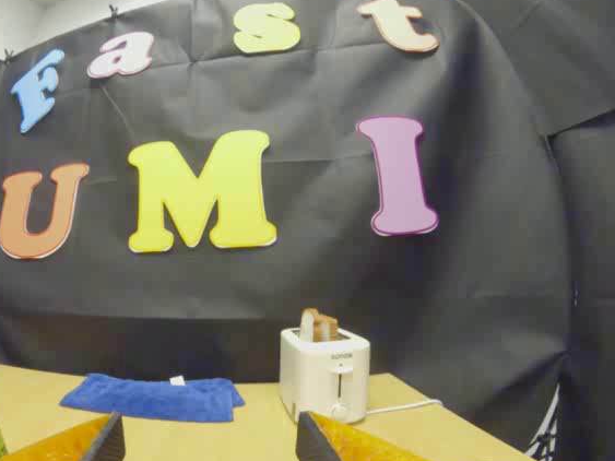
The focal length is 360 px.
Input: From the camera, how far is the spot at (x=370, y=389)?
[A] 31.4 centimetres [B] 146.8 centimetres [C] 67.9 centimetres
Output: C
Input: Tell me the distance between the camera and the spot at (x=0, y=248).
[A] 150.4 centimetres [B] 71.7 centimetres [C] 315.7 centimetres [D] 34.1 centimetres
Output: B
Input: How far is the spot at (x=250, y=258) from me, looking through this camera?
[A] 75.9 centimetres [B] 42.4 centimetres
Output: A
